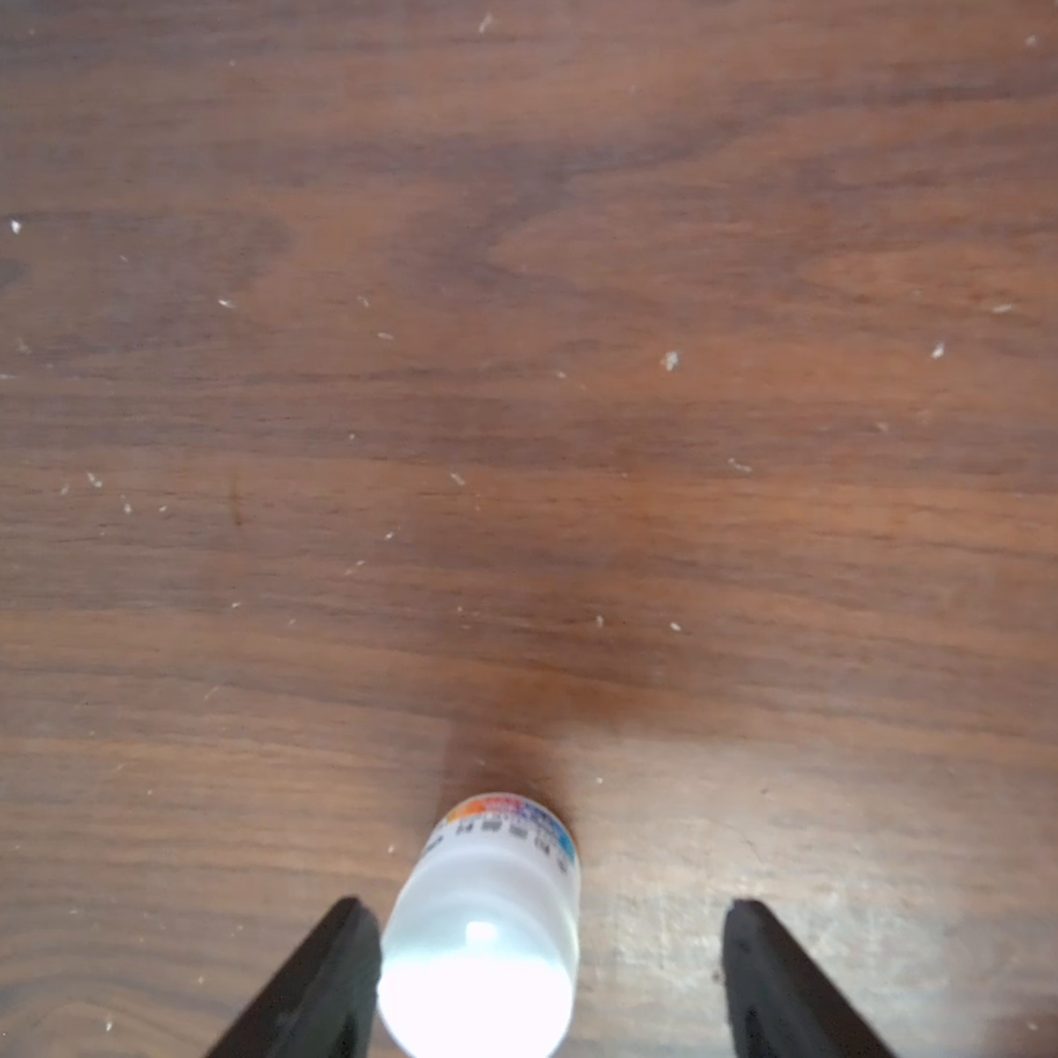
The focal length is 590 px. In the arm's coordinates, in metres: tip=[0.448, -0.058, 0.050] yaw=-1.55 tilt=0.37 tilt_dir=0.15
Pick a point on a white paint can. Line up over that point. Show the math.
White paint can: pixel (482, 924)
Where the gripper would land: (549, 824)
Gap right in the image ≈ -0.010 m
Gap up in the image ≈ -0.007 m
Image right, in the arm's axes = (cos(yaw), sin(yaw)) = (cos(-1.55), sin(-1.55)) = (0.021, -1.000)
Image up, in the arm's axes = (-sin(yaw), cos(yaw)) = (1.000, 0.021)
Move = gap right * image right + gap up * image up = -0.010 * (0.021, -1.000) + (-0.007) * (1.000, 0.021) = (-0.007, 0.010) m
Target = tip + move = (0.448, -0.058) + (-0.007, 0.010) = (0.441, -0.048) m
Distance to move = sqrt((-0.007)^2 + 0.010^2) = 0.012 m
Lined up before the move (within 0.02 m)? 0.012 < 0.02, so yes
